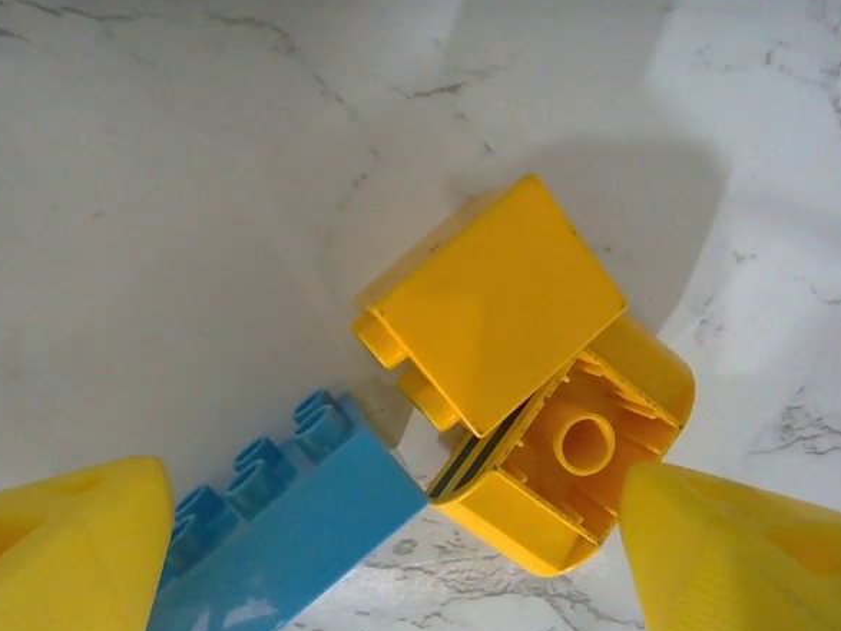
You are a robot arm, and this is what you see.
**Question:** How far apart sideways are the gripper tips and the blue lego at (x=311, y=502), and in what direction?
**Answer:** 15 mm to the left

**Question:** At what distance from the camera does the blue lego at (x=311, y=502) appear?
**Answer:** 97 mm

